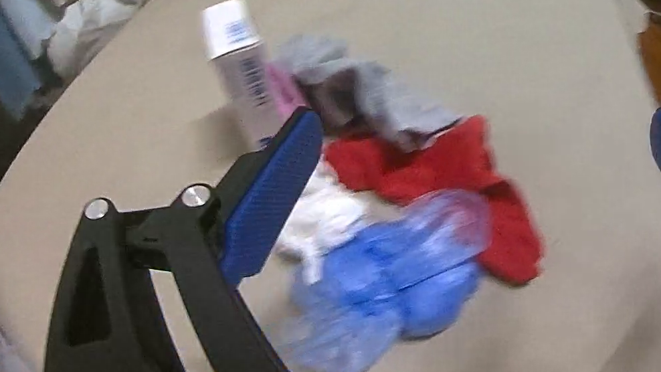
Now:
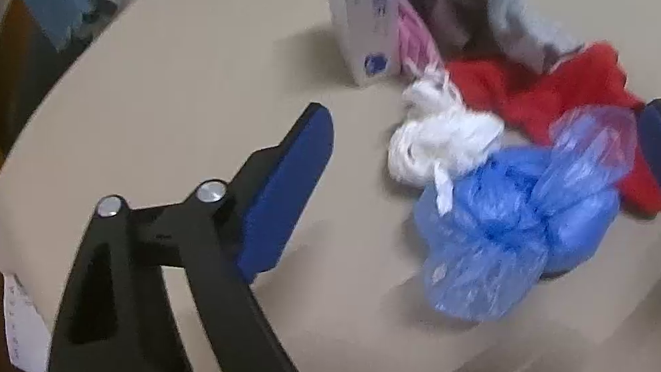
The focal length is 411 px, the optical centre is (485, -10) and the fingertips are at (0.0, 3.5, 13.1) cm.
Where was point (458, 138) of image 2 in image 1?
[324, 219]
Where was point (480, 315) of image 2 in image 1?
[342, 369]
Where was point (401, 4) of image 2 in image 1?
[287, 89]
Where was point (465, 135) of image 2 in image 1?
[330, 216]
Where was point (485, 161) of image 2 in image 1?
[351, 238]
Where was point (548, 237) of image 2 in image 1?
[404, 307]
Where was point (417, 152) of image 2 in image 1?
[293, 229]
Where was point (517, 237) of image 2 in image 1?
[376, 306]
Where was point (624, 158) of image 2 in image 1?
[479, 236]
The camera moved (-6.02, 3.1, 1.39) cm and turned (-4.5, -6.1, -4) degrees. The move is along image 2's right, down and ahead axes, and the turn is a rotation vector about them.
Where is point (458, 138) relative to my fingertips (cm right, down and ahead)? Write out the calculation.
Same point in image 1: (324, 219)
Lens distortion: too large to triangulate
Estimated depth ~ 18.2 cm
Right of the camera ~ -1.3 cm
Down from the camera ~ 6.9 cm
From the fingertips = (right, down, depth) - fingertips = (-1.3, 6.9, 18.2) - (0.0, 3.5, 13.1) = (-1.3, 3.4, 5.1) cm
Between the fingers? no
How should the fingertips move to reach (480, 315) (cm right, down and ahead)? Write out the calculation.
Same point in image 1: (342, 369)
Lens distortion: too large to triangulate
Estimated depth ~ 12.1 cm
Right of the camera ~ -0.2 cm
Down from the camera ~ 12.5 cm
From the fingertips = (right, down, depth) - fingertips = (-0.2, 12.5, 12.1) - (0.0, 3.5, 13.1) = (-0.2, 9.0, -1.0) cm
Between the fingers? no
